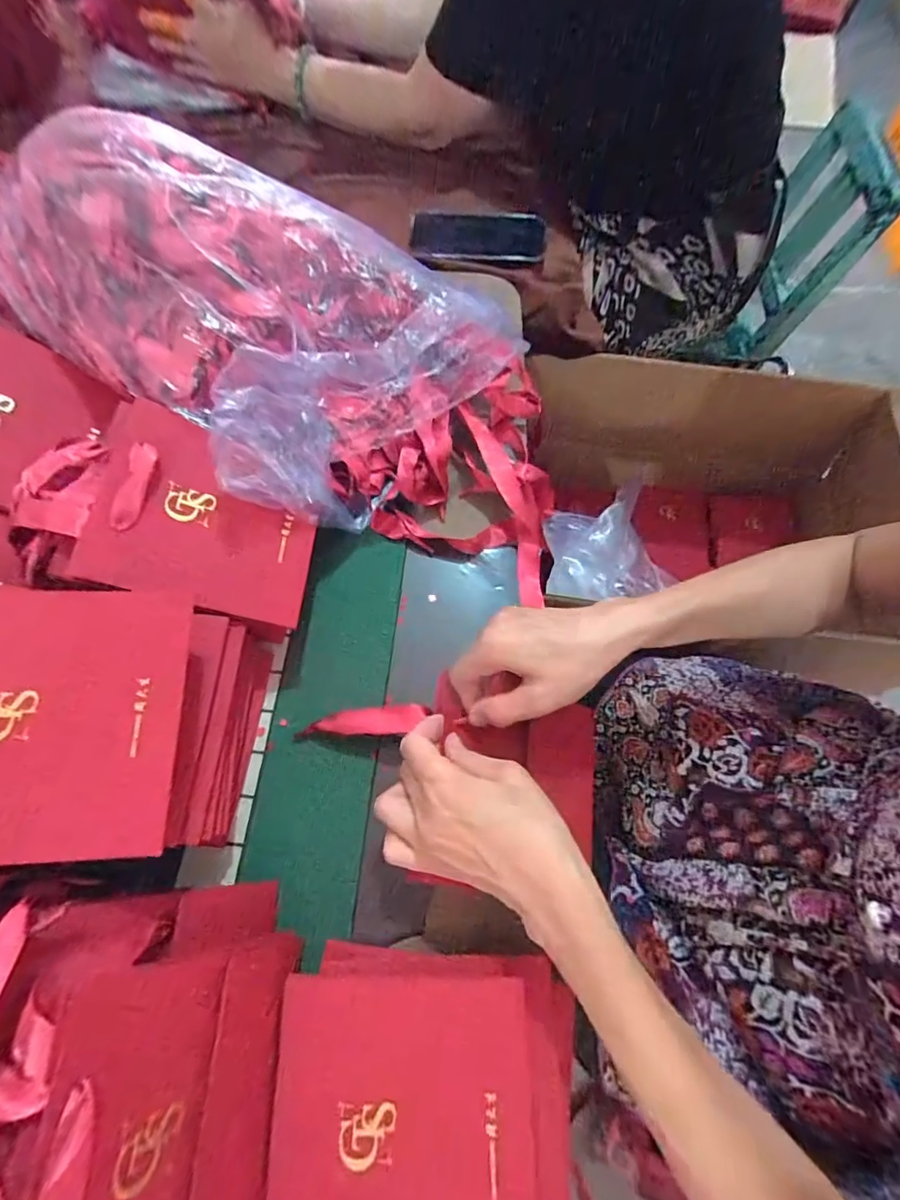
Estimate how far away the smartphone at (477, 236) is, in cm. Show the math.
Edges: (409, 238), (545, 241)
True size parallel to the image plane ≈ 15.9 cm
Size in pixels = √((545 - 409)² + (241 - 238)²) = 136 px
Focal length ≈ 500 px
Distance from the camera = focal length × true size / size in pixels = 500 × 15.9 / 136 = 58.5 cm
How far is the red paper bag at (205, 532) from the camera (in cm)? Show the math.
Edges: (100, 487), (312, 551)
True size parallel to the image plane ≈ 16.0 cm
Size in pixels = √((312 - 100)² + (551 - 487)²) = 221 px
Distance from the camera = focal length × true size / size in pixels = 500 × 16.0 / 221 = 36.2 cm
